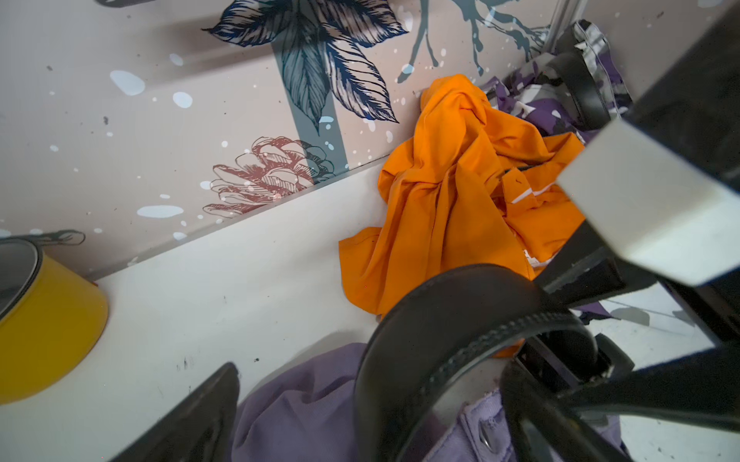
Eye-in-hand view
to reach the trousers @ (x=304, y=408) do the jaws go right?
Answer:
No.
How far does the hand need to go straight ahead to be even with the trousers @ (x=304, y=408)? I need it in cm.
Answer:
~9.0 cm.
